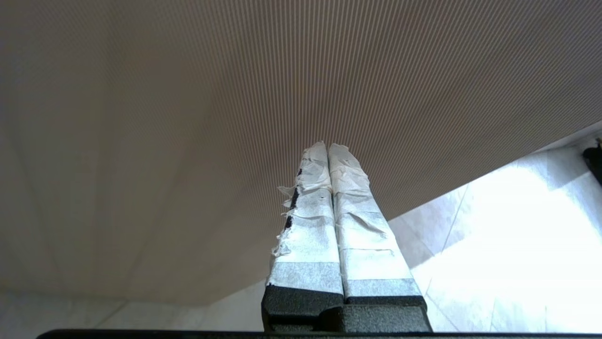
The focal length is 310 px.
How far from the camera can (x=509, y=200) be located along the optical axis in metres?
1.829

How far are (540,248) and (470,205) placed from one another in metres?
0.506

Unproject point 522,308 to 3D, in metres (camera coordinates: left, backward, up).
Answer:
(-0.988, -1.347, -0.596)

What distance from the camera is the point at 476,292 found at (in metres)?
1.279

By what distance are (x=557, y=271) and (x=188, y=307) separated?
1.900 meters

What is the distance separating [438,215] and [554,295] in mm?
722

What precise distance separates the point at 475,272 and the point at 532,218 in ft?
2.735

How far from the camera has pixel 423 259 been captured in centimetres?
126.1

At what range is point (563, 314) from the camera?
4.754 feet

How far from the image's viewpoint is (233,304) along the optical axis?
0.786 m

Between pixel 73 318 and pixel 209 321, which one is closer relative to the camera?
pixel 73 318

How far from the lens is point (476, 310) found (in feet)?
4.005

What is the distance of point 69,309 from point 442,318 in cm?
116.1

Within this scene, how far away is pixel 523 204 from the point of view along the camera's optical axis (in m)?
1.891

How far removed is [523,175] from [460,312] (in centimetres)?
142.8

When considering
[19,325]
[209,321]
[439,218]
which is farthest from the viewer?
[439,218]

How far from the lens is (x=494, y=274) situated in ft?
4.552

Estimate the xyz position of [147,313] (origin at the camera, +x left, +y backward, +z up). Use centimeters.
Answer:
(34.6, -67.8, -31.1)

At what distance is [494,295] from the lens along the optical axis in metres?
1.311

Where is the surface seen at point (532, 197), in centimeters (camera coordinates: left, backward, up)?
(-153.4, -200.3, -14.8)

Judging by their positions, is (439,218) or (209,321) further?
(439,218)

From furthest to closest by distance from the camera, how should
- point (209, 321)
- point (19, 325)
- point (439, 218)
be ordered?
point (439, 218) → point (209, 321) → point (19, 325)
